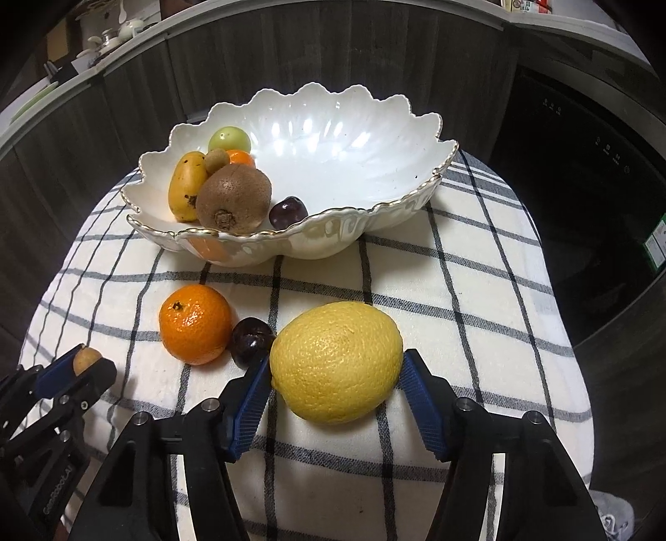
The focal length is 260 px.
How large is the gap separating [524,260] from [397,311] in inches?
5.31

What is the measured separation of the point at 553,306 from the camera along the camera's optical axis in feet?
0.512

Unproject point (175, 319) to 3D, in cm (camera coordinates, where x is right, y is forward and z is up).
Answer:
(-8.7, 11.8, -1.8)

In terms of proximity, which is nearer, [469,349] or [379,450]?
[379,450]

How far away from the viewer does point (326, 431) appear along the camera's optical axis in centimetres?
12.0

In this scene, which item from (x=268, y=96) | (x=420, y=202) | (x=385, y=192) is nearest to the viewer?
(x=420, y=202)

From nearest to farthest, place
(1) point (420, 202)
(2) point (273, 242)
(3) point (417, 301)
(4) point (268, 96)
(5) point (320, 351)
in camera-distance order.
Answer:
(5) point (320, 351), (2) point (273, 242), (1) point (420, 202), (3) point (417, 301), (4) point (268, 96)

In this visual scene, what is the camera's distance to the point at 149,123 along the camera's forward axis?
605 mm

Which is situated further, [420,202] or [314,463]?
[420,202]

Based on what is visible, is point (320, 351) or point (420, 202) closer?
point (320, 351)

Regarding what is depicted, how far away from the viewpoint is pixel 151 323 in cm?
15.4

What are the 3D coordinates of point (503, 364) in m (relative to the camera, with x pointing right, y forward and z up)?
(0.106, 0.134, -0.050)

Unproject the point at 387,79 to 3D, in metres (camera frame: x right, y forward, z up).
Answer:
(0.135, 0.511, 0.554)

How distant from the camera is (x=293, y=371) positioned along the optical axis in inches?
3.78

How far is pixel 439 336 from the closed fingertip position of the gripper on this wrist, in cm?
6.5

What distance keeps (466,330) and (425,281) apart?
45 mm

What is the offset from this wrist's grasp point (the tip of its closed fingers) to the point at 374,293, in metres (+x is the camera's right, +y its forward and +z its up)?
(0.024, 0.038, 0.032)

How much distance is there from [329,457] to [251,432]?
0.056m

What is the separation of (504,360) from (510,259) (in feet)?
0.308

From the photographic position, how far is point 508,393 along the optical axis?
0.403 feet

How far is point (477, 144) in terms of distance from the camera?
0.619 m

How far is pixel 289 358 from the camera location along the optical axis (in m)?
0.099

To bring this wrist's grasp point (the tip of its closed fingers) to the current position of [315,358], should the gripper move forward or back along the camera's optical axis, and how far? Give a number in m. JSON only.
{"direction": "back", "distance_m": 0.034}

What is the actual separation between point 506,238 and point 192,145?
1.118ft

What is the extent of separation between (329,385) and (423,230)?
0.506ft

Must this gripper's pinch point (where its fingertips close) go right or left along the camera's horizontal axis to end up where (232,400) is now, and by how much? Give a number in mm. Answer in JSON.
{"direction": "left", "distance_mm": 38}

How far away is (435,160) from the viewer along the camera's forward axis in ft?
0.558
